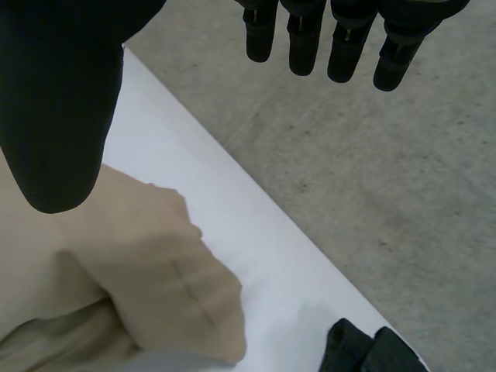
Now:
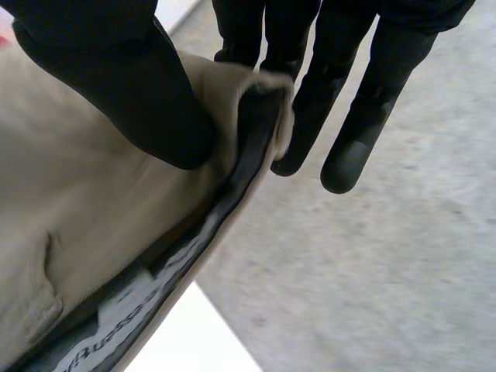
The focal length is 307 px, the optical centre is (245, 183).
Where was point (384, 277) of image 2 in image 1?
[446, 119]
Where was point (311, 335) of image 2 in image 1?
[359, 194]
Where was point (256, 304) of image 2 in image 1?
[298, 170]
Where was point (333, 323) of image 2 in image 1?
[384, 178]
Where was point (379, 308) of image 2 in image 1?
[439, 155]
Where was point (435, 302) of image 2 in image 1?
out of view
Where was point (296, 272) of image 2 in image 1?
[340, 129]
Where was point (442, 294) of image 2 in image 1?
out of view
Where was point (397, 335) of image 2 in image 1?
[462, 182]
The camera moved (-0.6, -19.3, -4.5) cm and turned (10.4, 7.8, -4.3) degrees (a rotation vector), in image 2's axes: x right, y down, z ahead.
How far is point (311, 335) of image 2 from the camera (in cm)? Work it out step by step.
Match in image 1: (359, 194)
Lens distortion: small
With the camera's turn undone = (359, 194) rotated by (-10.4, -7.8, 4.3) degrees = (312, 256)
Shift in y = 256 - 335 = -79 px
Pixels from centre = 256 - 183 = 73 px
Depth = (focal length * move down - pixels from centre * move ahead) / shift = (307 * (-19.3) - 73 * (-4.5)) / (-79) = (-5925.1 - (-328.5)) / (-79) = -5596.6 / (-79) = 70.8 cm
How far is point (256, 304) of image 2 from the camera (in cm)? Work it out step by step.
Match in image 1: (298, 170)
Lens distortion: small
With the camera's turn undone = (298, 170) rotated by (-10.4, -7.8, 4.3) degrees = (255, 228)
Shift in y = 228 - 304 = -76 px
Pixels from centre = 228 - 183 = 45 px
Depth = (focal length * move down - pixels from centre * move ahead) / shift = (307 * (-19.3) - 45 * (-4.5)) / (-76) = (-5925.1 - (-202.5)) / (-76) = -5722.6 / (-76) = 75.3 cm
